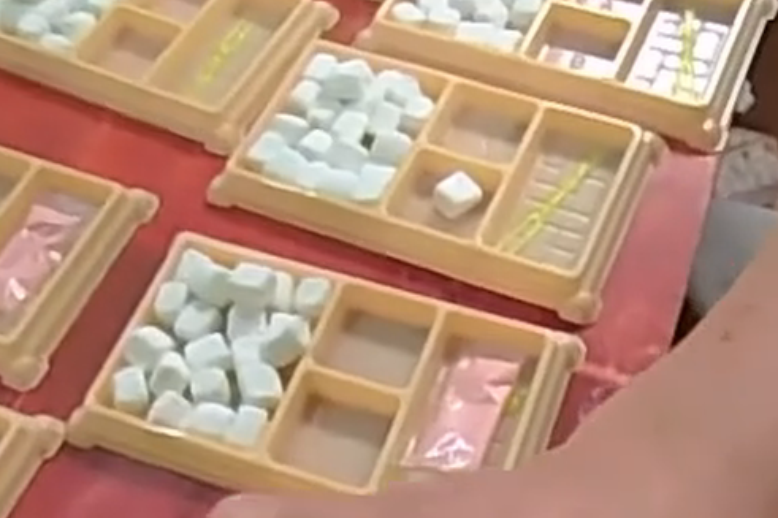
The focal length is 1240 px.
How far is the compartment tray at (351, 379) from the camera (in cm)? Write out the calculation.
Opposite edges: (120, 334), (542, 447)
Real size ≈ 13.1 cm
Size in the image = √((542 - 120)² + (447 - 334)²) = 437 px
Distance from the camera = focal length × real size / size in the image = 1240 × 13.1 / 437 = 37.2 cm
